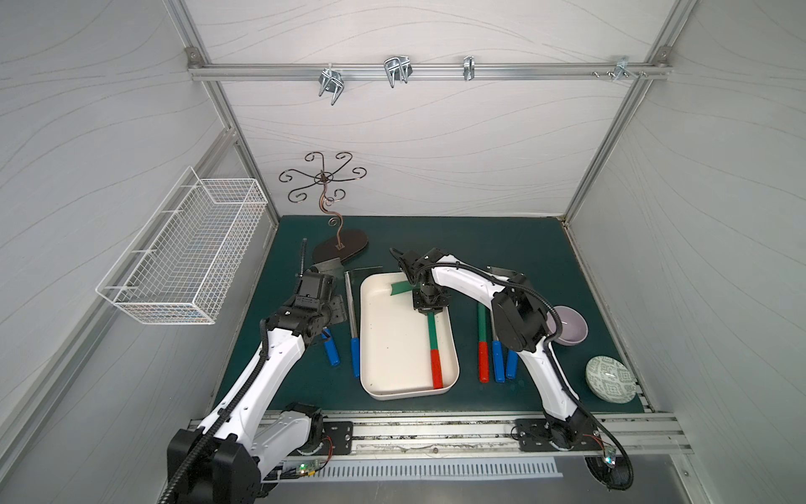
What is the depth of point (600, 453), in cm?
73.6
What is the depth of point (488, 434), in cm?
77.2
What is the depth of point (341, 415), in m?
0.818
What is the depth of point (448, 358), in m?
0.875
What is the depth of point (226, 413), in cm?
42.0
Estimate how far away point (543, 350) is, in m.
0.614
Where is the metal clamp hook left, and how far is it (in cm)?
(332, 81), 77.9 cm
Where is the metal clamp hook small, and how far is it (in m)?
(468, 70), 0.795 m
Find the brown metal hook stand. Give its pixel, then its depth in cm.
(341, 246), 112.1 cm
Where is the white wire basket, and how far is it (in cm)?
(181, 268), 69.6 cm
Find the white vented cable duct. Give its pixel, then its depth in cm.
(551, 468), 71.9 cm
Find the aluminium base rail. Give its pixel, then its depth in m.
(663, 433), 0.777 m
